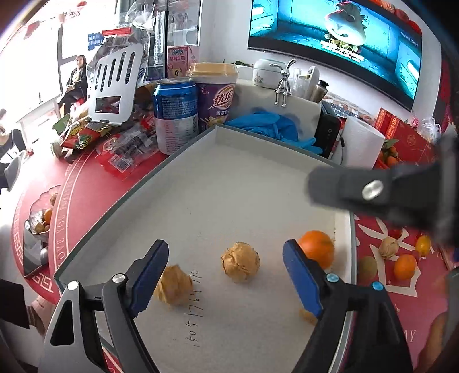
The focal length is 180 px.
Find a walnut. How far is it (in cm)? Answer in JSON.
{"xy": [240, 265], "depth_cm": 11.6}
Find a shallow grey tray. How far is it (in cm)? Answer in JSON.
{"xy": [201, 184], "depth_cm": 20.5}
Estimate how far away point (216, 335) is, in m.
0.095
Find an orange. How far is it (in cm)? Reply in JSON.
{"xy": [317, 248], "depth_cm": 11.9}
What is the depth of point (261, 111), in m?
0.262
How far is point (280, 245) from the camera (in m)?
0.154
